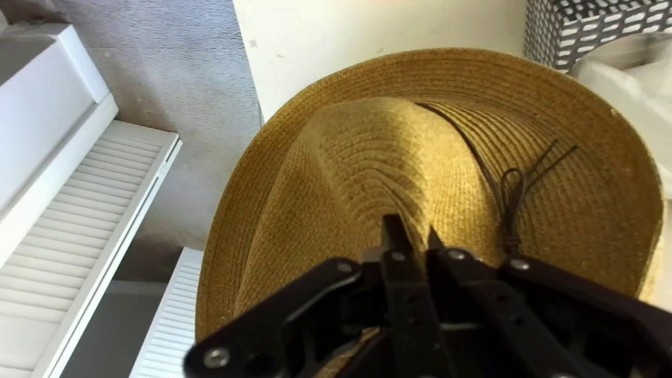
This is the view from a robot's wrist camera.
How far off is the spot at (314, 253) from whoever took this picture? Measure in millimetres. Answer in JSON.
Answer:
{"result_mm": 211}
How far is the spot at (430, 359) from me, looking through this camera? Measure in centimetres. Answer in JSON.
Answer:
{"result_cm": 7.5}
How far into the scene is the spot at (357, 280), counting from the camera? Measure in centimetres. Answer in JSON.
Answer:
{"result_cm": 11.9}
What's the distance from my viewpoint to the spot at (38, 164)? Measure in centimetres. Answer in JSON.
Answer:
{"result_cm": 114.0}
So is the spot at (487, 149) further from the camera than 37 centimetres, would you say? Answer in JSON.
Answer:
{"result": false}
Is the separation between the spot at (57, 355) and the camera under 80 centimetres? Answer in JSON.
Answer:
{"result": false}
